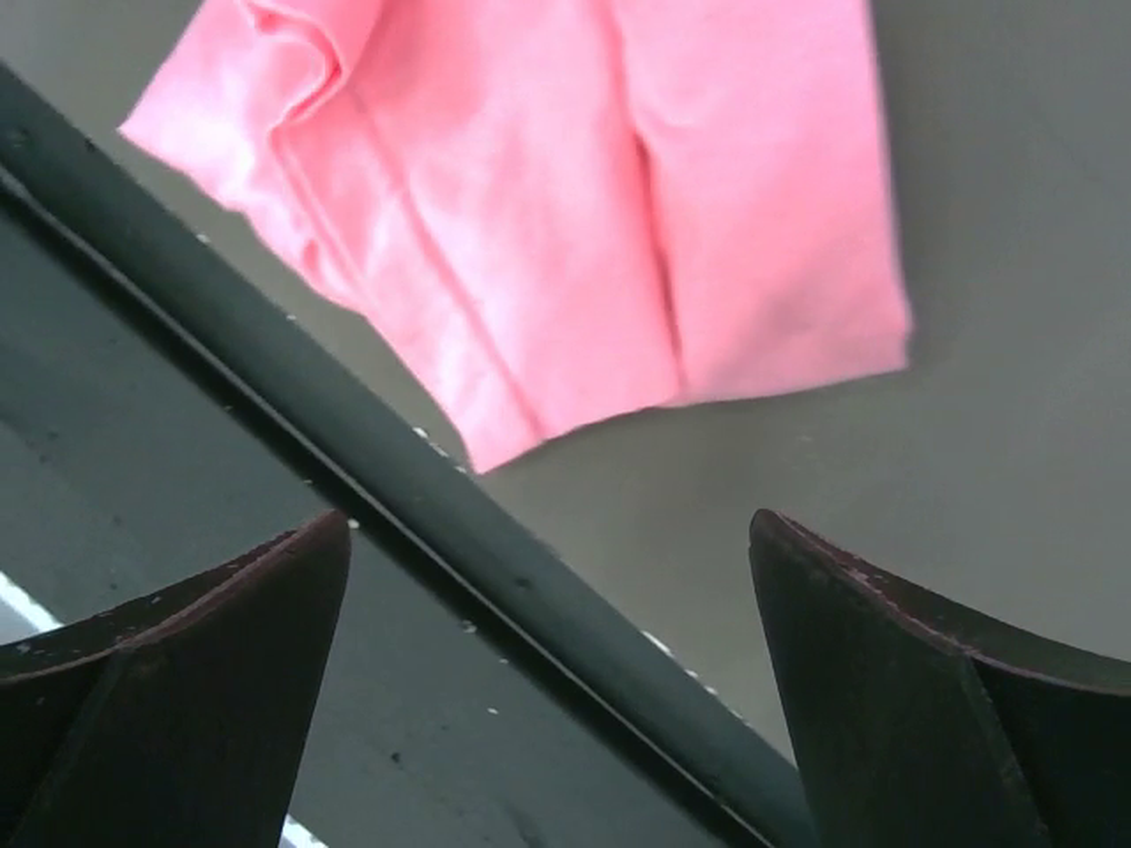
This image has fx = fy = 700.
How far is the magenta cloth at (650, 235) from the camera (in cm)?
18.8
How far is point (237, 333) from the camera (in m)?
0.23
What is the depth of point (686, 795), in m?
0.24
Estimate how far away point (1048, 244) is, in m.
0.18
